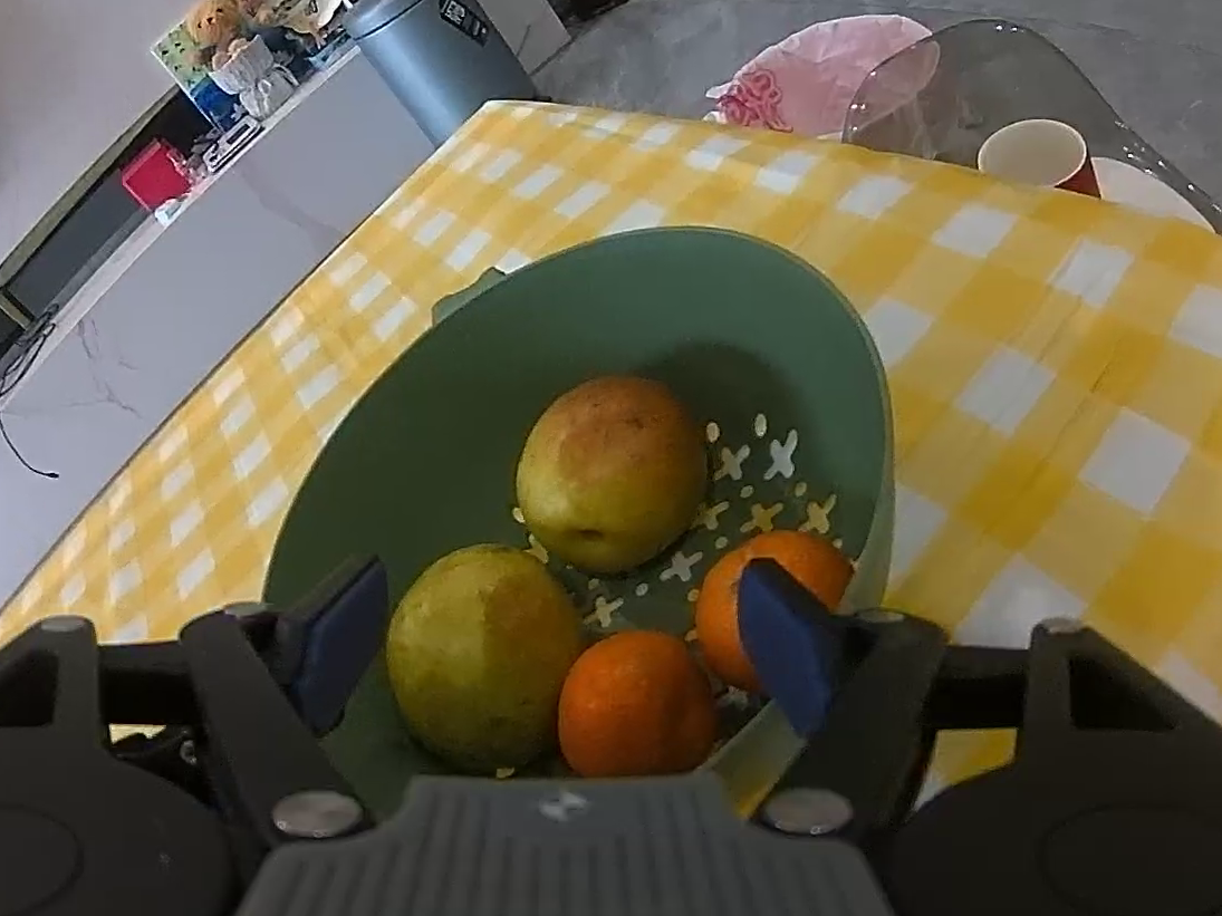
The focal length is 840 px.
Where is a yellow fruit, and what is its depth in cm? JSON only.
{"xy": [611, 476], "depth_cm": 24.1}
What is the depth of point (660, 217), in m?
0.406
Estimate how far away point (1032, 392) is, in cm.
23.3
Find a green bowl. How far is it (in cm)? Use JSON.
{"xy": [753, 335], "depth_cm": 25.1}
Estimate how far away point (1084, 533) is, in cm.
19.5
